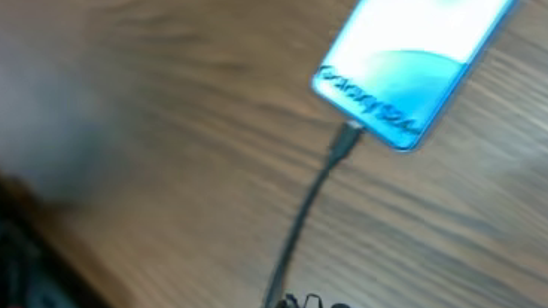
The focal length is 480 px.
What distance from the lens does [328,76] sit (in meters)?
0.28

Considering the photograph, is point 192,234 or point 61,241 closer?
point 192,234

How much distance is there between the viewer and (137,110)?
366 millimetres

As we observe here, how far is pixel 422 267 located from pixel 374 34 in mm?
132

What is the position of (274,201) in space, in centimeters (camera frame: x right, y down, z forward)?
(0.1, 3.0, 30.5)

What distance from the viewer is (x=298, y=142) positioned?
0.980ft

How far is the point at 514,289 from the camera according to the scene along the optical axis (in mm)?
234

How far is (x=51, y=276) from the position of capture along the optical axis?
0.37 m

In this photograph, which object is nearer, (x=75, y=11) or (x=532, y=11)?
(x=532, y=11)

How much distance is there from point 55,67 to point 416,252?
1.057ft

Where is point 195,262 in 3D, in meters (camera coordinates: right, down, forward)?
(-0.052, 0.073, 0.335)

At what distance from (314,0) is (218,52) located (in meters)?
0.08

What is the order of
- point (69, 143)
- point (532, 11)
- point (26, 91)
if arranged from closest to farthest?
point (532, 11)
point (69, 143)
point (26, 91)

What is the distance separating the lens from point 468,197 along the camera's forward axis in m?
0.25

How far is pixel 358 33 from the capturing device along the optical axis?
0.28m

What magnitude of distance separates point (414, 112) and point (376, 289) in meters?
0.10

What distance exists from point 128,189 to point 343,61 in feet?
0.62

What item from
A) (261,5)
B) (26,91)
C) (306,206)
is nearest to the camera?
(306,206)

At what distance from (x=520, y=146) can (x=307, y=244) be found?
13.4 cm

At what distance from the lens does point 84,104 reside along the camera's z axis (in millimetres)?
394

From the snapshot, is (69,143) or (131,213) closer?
(131,213)

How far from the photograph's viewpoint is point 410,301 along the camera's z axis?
0.856 feet

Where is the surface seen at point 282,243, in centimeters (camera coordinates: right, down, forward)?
(0.6, 5.5, 30.2)
